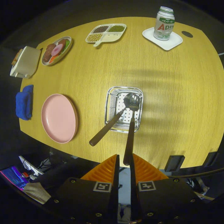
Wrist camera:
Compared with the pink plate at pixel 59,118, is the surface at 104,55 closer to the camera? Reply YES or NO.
YES.
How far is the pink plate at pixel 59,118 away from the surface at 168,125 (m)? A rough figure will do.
Best guess: 0.39 m.
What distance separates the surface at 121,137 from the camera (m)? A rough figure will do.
0.30 m from the camera.
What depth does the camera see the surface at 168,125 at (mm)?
That's 258 mm.
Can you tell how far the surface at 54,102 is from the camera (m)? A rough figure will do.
It's about 0.36 m away.
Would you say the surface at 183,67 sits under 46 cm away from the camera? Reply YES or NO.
YES.
